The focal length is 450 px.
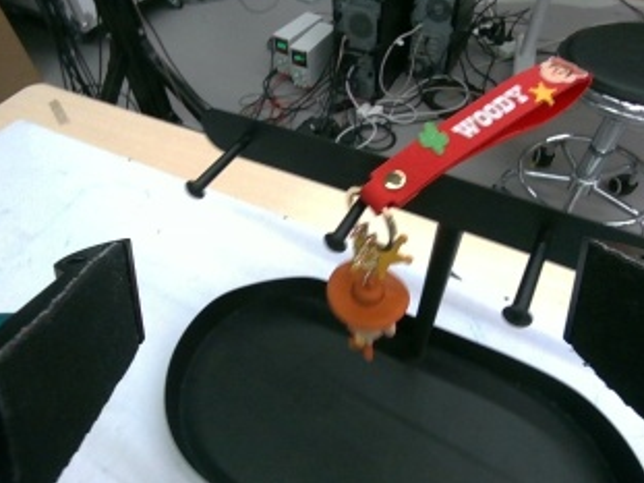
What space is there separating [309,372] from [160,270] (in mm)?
162

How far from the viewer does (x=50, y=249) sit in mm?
409

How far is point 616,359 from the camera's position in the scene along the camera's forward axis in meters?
0.085

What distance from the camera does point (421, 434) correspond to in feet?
0.971

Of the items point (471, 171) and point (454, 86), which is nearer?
point (471, 171)

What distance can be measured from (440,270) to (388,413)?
0.127 meters

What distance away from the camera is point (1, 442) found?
2.10 inches

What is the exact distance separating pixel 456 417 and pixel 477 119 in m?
0.208

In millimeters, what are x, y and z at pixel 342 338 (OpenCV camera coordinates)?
(15, 73, 338)

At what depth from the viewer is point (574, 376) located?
316 mm

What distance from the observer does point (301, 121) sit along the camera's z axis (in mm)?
1527

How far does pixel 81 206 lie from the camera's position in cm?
44.1

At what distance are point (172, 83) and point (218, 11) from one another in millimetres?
975

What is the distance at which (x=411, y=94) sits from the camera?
61.82 inches

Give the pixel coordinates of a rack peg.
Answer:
[342, 239]

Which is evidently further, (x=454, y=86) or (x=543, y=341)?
(x=454, y=86)

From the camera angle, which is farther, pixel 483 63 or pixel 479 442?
pixel 483 63

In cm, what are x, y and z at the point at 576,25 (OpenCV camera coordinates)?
(100.2, -85.0, 179.6)
